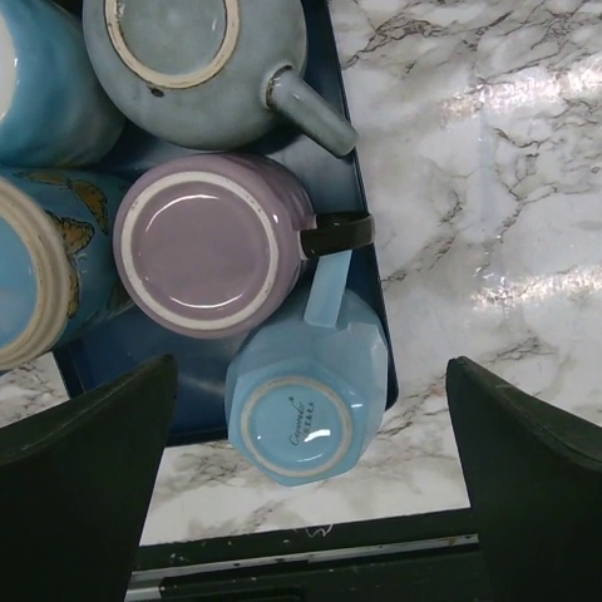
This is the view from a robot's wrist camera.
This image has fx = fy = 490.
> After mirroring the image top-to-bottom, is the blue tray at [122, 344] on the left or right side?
left
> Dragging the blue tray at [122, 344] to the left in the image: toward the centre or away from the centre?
away from the centre
